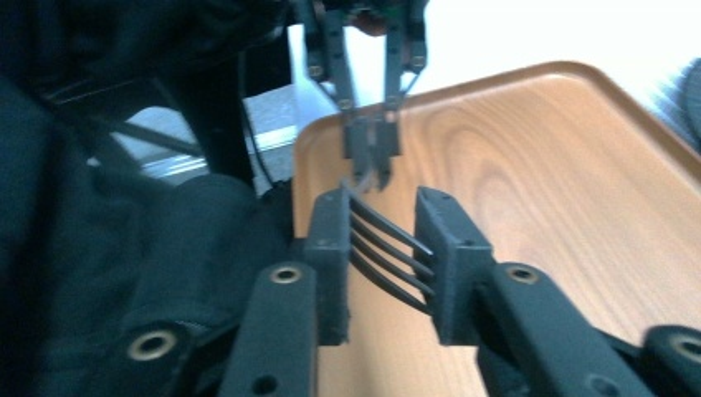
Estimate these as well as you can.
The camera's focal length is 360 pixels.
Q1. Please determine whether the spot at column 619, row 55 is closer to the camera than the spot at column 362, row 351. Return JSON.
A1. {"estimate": false}

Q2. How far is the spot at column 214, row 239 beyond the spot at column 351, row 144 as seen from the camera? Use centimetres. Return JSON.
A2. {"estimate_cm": 7.0}

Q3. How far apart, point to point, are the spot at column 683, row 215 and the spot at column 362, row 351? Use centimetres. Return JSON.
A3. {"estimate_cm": 20.7}

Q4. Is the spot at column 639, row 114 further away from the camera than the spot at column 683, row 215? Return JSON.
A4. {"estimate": true}

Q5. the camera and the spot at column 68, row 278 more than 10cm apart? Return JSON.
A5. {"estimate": true}

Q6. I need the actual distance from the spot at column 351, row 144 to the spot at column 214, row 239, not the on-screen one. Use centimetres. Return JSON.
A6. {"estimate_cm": 13.4}

